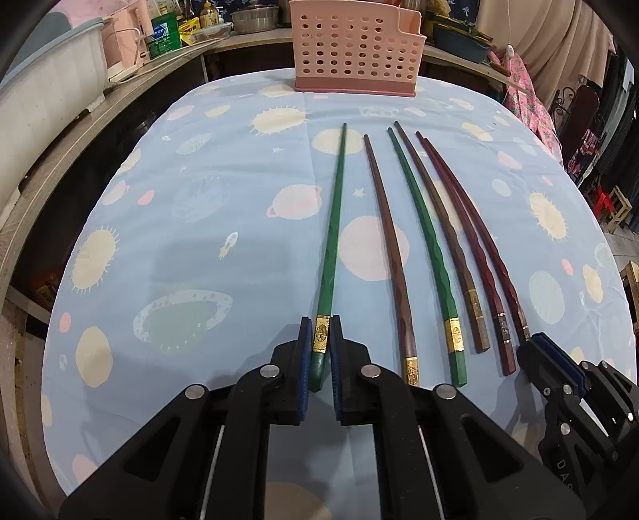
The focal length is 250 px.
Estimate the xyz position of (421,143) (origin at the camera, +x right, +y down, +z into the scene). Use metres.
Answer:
(0.104, -0.120, 0.218)

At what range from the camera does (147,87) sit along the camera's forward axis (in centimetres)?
26.7

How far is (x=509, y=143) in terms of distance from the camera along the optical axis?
0.245 meters

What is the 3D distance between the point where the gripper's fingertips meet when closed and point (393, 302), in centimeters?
4.4

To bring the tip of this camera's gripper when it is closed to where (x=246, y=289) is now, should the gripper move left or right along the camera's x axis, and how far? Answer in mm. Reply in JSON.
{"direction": "left", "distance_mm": 44}

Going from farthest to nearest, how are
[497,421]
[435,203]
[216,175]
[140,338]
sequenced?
[216,175] → [435,203] → [140,338] → [497,421]

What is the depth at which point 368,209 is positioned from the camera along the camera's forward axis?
171mm

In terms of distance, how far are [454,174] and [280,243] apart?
0.556 feet

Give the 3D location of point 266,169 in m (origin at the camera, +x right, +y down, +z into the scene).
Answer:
(-0.045, -0.075, 0.194)

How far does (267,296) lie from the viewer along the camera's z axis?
0.456 ft

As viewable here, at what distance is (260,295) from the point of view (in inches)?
5.47

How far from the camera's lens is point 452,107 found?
11.25 inches

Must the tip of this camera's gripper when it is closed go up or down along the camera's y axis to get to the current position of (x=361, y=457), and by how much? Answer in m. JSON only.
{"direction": "down", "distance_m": 0.065}

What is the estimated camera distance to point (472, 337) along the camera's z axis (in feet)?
0.401

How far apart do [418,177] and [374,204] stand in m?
0.056

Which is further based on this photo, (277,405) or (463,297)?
(463,297)

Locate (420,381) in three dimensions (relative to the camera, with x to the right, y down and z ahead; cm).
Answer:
(5.4, 6.5, 11.2)

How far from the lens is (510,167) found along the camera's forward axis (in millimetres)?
211

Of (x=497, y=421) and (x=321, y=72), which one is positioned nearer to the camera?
(x=497, y=421)

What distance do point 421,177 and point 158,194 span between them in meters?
0.235

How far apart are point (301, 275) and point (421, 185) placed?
124mm

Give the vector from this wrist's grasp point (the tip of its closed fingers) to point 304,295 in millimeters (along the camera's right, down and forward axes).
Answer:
(-9, -14, 9)

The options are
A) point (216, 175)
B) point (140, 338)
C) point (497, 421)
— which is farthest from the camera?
point (216, 175)

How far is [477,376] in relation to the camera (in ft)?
0.362

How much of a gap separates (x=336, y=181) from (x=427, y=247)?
8.4cm

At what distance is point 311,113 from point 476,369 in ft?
0.942
